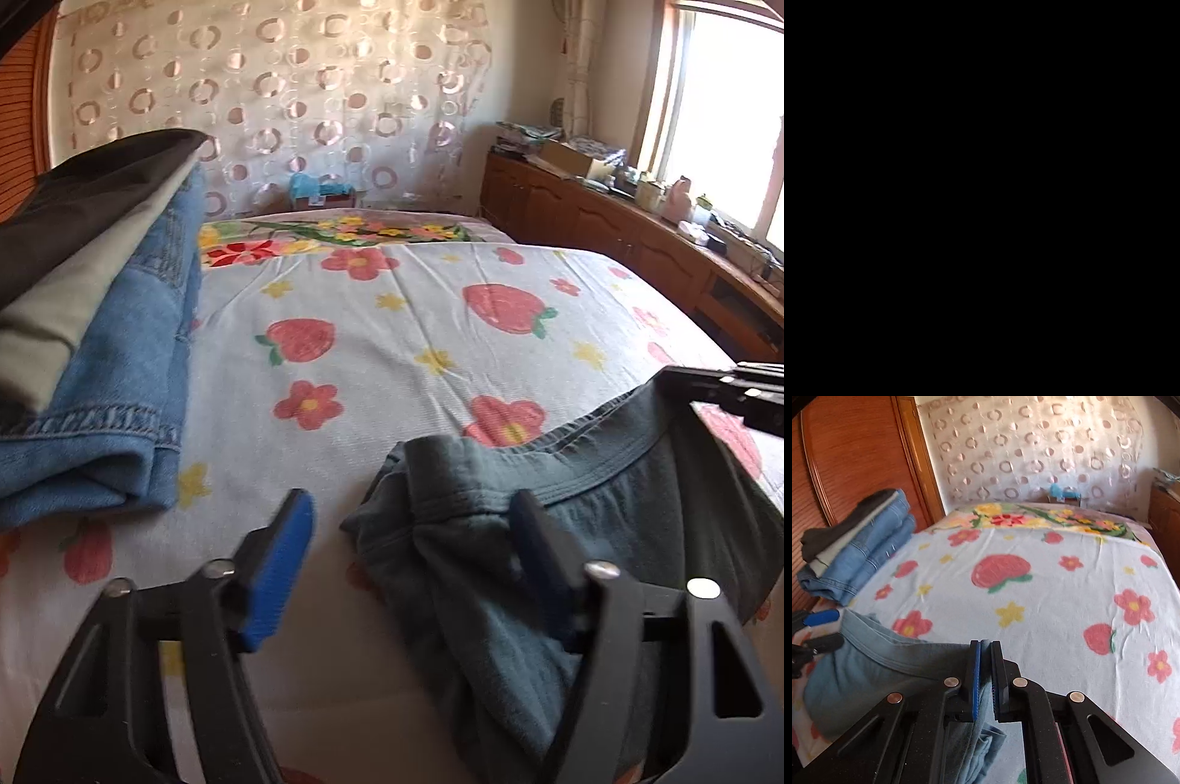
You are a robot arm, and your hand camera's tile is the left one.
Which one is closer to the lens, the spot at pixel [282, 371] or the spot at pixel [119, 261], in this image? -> spot at pixel [119, 261]
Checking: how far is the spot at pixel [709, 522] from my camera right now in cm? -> 13.1
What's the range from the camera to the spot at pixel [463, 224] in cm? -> 134.1
